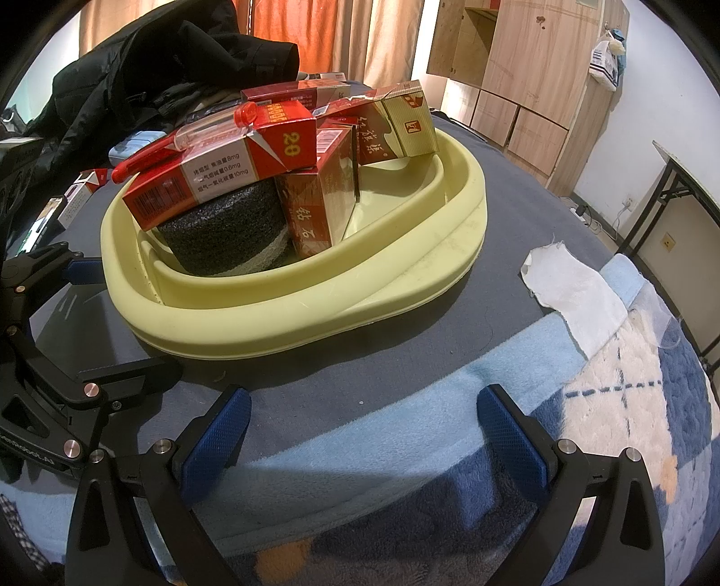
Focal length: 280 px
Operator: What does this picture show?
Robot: A robot gripper's jaws are in front of a pale yellow basin holding red boxes and a dark round object, on a grey surface beside a blue-and-white blanket in a room with a wooden wardrobe.
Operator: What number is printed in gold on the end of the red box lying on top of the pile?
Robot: 20
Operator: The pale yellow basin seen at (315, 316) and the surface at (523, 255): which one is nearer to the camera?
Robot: The pale yellow basin seen at (315, 316).
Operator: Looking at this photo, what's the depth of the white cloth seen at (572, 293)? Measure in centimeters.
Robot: 16.8 cm.
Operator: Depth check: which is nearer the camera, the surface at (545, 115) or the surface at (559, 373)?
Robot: The surface at (559, 373).
